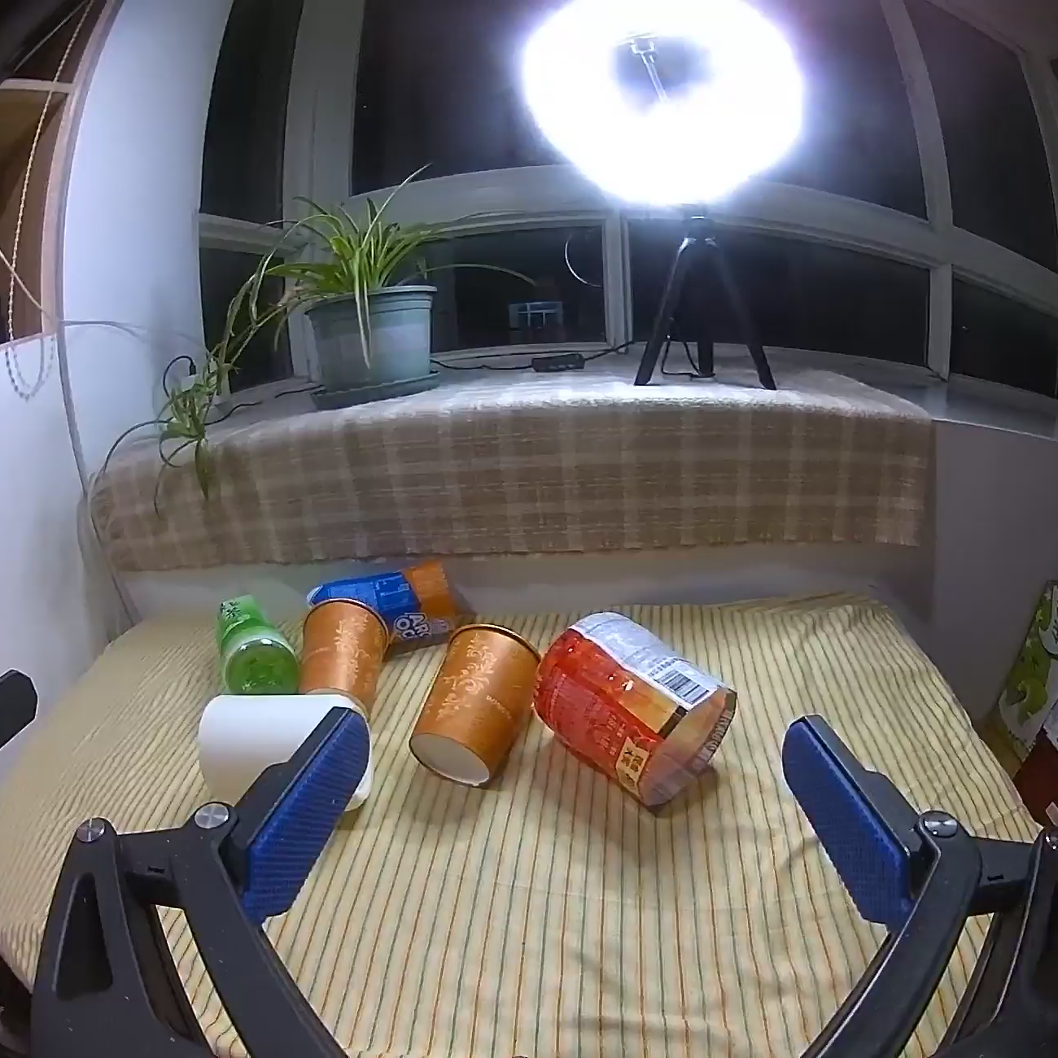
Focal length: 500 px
the red tub at x=632, y=704 measured width: 0.08 m
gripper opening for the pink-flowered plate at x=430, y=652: not in this picture
